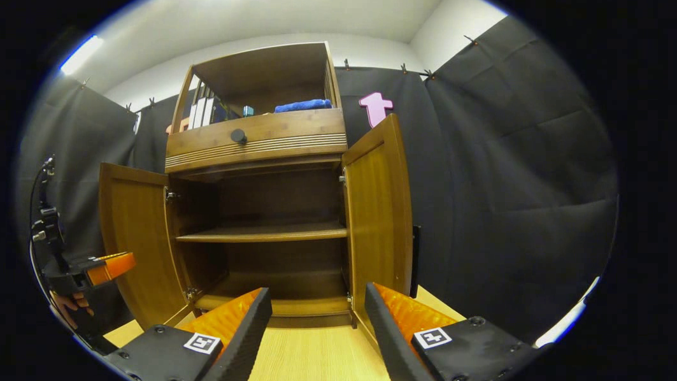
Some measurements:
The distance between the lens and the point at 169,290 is 330 mm.
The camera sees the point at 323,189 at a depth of 813 mm.
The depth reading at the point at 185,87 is 503 mm.
